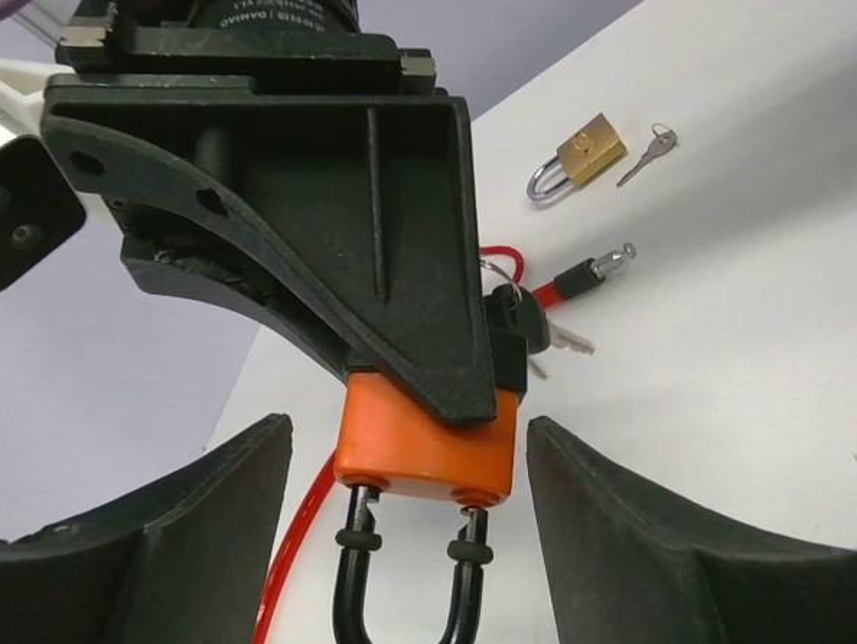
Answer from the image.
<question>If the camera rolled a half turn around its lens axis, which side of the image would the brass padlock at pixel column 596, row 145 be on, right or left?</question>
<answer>left</answer>
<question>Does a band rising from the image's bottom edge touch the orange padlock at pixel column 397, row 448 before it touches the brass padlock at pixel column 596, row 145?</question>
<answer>yes</answer>
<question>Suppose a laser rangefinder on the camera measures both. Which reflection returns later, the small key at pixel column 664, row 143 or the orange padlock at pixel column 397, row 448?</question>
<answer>the small key</answer>
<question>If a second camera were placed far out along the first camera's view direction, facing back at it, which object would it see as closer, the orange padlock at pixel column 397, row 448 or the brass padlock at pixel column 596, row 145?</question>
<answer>the brass padlock</answer>
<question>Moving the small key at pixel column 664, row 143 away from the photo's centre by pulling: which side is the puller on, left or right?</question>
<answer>right</answer>
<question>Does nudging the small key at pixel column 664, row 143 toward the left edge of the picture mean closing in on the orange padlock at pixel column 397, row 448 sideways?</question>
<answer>yes</answer>
